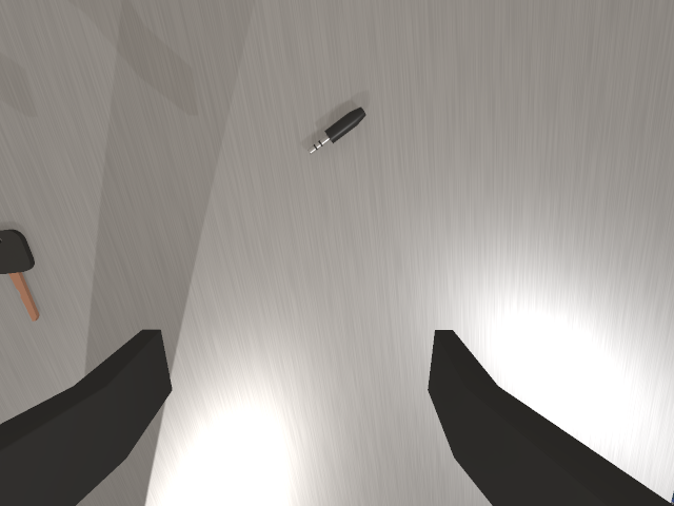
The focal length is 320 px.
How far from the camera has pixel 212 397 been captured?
0.761 ft

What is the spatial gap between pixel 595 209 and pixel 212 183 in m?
0.24

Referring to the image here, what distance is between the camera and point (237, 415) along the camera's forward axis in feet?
0.78

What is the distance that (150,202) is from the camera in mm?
191

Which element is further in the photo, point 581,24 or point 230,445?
point 230,445

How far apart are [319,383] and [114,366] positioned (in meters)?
0.17

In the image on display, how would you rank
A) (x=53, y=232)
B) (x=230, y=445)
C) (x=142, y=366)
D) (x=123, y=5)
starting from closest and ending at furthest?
1. (x=142, y=366)
2. (x=123, y=5)
3. (x=53, y=232)
4. (x=230, y=445)

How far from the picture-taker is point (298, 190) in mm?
191

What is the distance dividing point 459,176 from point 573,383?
0.603 ft

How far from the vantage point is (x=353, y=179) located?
19.1 centimetres

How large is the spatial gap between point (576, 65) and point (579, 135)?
0.04 metres

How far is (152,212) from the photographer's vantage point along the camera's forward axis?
7.57 inches

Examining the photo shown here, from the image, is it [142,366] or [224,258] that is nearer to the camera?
[142,366]

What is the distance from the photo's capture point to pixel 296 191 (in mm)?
191

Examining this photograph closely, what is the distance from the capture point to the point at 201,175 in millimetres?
187

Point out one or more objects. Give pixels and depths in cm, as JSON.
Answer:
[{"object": "plug", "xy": [340, 128], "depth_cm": 17.4}, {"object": "key", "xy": [18, 264], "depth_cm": 19.5}]

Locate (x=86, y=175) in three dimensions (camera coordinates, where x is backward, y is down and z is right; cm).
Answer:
(-18.5, -4.5, -14.6)

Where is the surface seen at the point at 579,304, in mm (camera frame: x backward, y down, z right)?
(-220, 35, 168)
